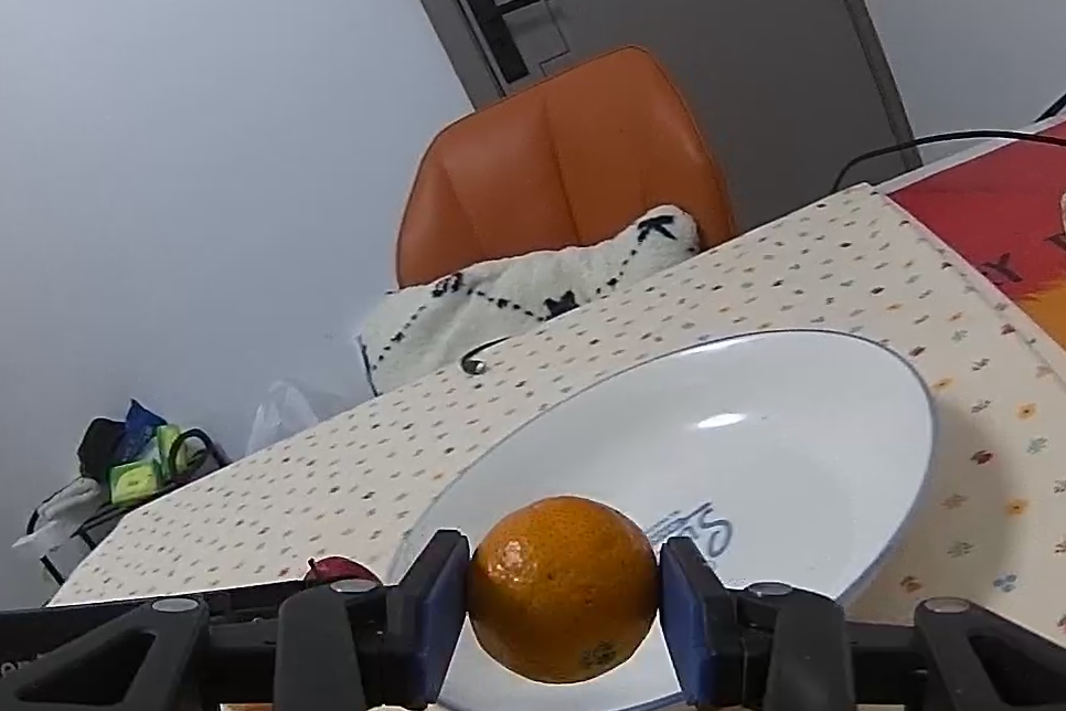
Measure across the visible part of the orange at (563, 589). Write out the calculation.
Actual span ≈ 3.1 cm
Edge pixels: (563, 496), (563, 683)
Span in pixels = 683 − 496 = 187 px
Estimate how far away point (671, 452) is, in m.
0.351
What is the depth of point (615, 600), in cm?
12.2
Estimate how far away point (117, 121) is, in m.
1.751
